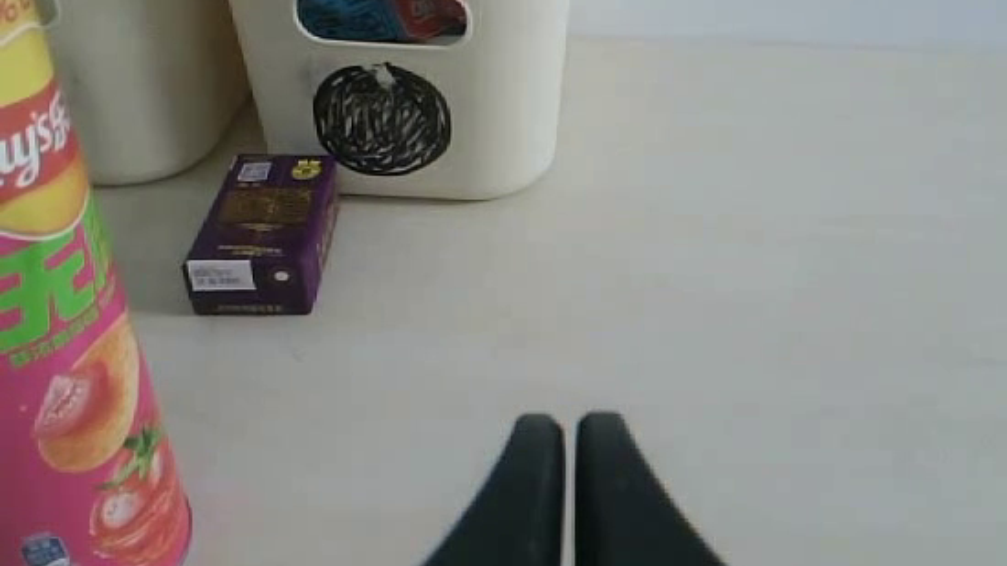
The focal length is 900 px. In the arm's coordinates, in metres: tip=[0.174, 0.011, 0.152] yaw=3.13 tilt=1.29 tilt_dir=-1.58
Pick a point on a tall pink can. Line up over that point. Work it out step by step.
Tall pink can: pixel (64, 365)
Going straight down, the gripper lands: below the picture
Error right in the picture ≈ -0.125 m
Error up in the picture ≈ 0.085 m
Picture right, in the arm's axes = (cos(yaw), sin(yaw)) = (cos(3.13), sin(3.13)) = (-1.000, 0.012)
Picture up, in the arm's axes = (-sin(yaw), cos(yaw)) = (-0.012, -1.000)
Move = error right · picture right + error up · picture up = -0.125 · (-1.000, 0.012) + 0.085 · (-0.012, -1.000) = (0.124, -0.087) m
Target = tip + move = (0.174, 0.011) + (0.124, -0.087) = (0.298, -0.076) m
Distance to move = √(0.124² + (-0.087)²) = 0.151 m
Already lined up (within 0.02 m)? 0.151 ≥ 0.02, so no
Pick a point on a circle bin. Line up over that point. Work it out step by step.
Circle bin: pixel (522, 54)
Going straight down, the gripper lands: below the picture
Error right in the picture ≈ -0.025 m
Error up in the picture ≈ 0.318 m
Picture right, in the arm's axes = (cos(yaw), sin(yaw)) = (cos(3.13), sin(3.13)) = (-1.000, 0.012)
Picture up, in the arm's axes = (-sin(yaw), cos(yaw)) = (-0.012, -1.000)
Move = error right · picture right + error up · picture up = -0.025 · (-1.000, 0.012) + 0.318 · (-0.012, -1.000) = (0.021, -0.318) m
Target = tip + move = (0.174, 0.011) + (0.021, -0.318) = (0.195, -0.307) m
Distance to move = √(0.021² + (-0.318)²) = 0.319 m
Already lined up (within 0.02 m)? 0.319 ≥ 0.02, so no
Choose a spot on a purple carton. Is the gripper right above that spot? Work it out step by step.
Purple carton: pixel (266, 235)
Going straight down, the gripper lands: below the picture
Error right in the picture ≈ -0.133 m
Error up in the picture ≈ 0.242 m
Picture right, in the arm's axes = (cos(yaw), sin(yaw)) = (cos(3.13), sin(3.13)) = (-1.000, 0.012)
Picture up, in the arm's axes = (-sin(yaw), cos(yaw)) = (-0.012, -1.000)
Move = error right · picture right + error up · picture up = -0.133 · (-1.000, 0.012) + 0.242 · (-0.012, -1.000) = (0.130, -0.244) m
Target = tip + move = (0.174, 0.011) + (0.130, -0.244) = (0.304, -0.233) m
Distance to move = √(0.130² + (-0.244)²) = 0.276 m
Lined up (within 0.02 m)? 0.276 ≥ 0.02, so no
